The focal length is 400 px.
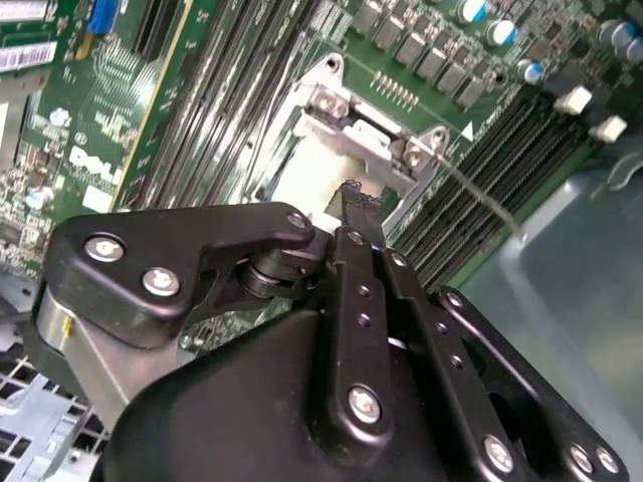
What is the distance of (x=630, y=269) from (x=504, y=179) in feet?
0.201

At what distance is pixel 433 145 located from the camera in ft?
0.578

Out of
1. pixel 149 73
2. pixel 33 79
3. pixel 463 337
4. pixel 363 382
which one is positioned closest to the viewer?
pixel 363 382

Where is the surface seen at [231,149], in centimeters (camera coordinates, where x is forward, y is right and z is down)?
(18.0, -4.0, -4.1)

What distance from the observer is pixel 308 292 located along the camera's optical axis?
11.6 centimetres

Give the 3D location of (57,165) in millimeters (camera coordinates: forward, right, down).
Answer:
(189, -126, -35)

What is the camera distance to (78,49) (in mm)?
152

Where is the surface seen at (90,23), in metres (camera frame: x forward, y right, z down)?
(0.149, -0.086, -0.082)

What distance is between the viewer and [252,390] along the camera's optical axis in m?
0.063

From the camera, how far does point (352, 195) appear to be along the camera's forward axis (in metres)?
0.156

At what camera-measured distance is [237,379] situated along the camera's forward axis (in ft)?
0.209

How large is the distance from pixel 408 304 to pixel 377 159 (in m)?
0.090

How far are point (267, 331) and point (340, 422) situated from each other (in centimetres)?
2.5

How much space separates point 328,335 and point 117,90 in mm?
154

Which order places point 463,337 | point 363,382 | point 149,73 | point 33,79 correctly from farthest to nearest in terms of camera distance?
point 149,73 → point 33,79 → point 463,337 → point 363,382

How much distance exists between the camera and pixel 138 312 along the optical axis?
0.210 ft

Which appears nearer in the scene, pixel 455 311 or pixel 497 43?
pixel 455 311

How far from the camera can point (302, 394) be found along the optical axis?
6.7 cm

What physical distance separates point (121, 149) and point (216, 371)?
15.7 cm

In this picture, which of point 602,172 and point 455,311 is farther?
point 602,172

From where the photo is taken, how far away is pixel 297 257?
109 mm

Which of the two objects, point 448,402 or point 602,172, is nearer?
point 448,402

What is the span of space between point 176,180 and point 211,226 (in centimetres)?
10.8
